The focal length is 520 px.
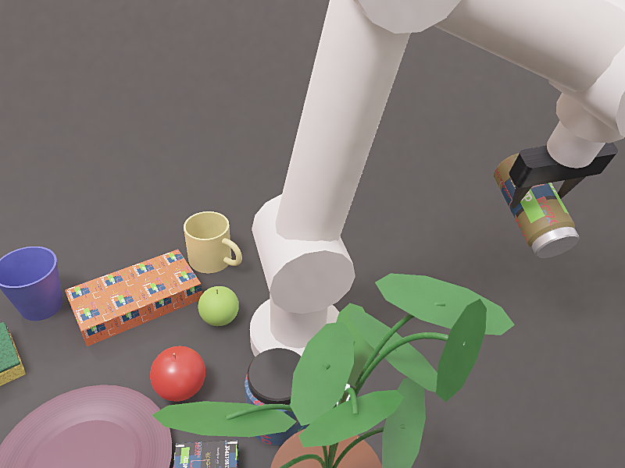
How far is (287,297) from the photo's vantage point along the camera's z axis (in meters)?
0.64

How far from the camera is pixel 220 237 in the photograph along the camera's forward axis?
854mm

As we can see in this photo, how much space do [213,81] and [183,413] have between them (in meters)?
1.24

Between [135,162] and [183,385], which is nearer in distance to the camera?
[183,385]

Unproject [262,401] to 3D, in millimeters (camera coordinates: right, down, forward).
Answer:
(-59, 195, 607)

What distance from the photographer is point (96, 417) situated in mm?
678

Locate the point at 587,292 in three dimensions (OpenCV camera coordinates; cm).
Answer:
(47.4, 10.2, 90.0)

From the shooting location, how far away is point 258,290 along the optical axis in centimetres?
86.7

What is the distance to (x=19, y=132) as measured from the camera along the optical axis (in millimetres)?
1204

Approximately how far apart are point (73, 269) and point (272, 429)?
644mm

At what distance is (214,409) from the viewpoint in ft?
1.24

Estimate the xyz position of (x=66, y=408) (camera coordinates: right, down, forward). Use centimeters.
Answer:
(-32.0, 22.7, 67.9)

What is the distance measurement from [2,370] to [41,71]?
3.436 ft

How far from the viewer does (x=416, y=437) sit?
467 millimetres

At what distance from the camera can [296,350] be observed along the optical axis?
0.74 meters

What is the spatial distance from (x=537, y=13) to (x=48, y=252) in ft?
2.36

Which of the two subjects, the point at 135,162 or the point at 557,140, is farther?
the point at 135,162

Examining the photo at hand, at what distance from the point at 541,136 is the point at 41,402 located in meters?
1.22

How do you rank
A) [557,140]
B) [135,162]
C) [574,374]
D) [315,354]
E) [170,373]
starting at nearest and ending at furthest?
1. [315,354]
2. [557,140]
3. [170,373]
4. [574,374]
5. [135,162]

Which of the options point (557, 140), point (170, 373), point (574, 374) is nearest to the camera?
point (557, 140)

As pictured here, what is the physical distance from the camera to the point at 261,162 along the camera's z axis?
115.9 centimetres

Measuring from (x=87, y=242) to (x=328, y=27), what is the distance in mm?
649
